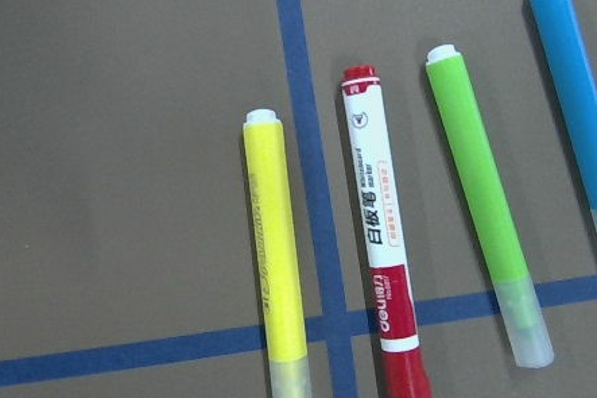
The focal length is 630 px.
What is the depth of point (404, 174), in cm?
26.2
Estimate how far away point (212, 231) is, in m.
0.256
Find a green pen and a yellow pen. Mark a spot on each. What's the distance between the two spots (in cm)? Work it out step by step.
Green pen: at (446, 68), depth ≈ 25.2 cm
Yellow pen: at (260, 130), depth ≈ 24.6 cm
Gap across the image ≈ 7.8 cm
Depth gap = 25.2 - 24.6 = 0.6 cm
Distance = √(gap across the image² + depth gap²) = √(7.8² + 0.6²) = 7.8 cm
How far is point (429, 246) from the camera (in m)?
0.260
